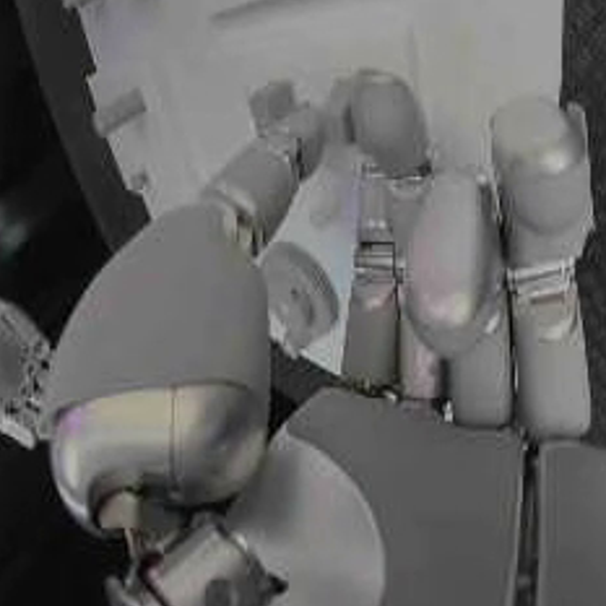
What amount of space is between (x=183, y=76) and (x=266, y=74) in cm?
7.7

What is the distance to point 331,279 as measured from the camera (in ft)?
0.69

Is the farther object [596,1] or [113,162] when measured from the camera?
[113,162]

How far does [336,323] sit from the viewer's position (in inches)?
9.26

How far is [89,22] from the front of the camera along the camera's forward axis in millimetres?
236

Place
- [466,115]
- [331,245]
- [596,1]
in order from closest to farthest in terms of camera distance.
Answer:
[596,1] < [466,115] < [331,245]

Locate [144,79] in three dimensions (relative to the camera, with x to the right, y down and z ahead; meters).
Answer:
(-0.114, -0.117, 0.204)

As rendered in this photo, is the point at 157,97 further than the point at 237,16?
Yes

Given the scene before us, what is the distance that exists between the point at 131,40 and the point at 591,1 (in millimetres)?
273

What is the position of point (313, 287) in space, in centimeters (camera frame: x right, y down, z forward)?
(0.6, -0.7, 20.8)

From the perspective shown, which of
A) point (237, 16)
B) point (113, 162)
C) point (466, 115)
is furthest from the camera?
point (113, 162)

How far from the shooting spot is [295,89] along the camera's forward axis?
138mm

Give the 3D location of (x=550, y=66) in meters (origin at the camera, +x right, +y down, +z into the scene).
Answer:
(0.077, -0.055, 0.078)

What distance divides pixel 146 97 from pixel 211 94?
0.228 ft

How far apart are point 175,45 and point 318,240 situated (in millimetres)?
131

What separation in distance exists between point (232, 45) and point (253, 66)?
17 millimetres

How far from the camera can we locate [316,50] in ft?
0.41

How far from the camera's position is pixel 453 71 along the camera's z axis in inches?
3.90

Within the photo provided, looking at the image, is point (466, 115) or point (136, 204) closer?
point (466, 115)

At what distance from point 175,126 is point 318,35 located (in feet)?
0.45

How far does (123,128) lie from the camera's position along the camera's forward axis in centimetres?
26.2

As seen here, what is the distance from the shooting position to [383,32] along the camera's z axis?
4.11 inches

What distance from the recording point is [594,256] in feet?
0.35
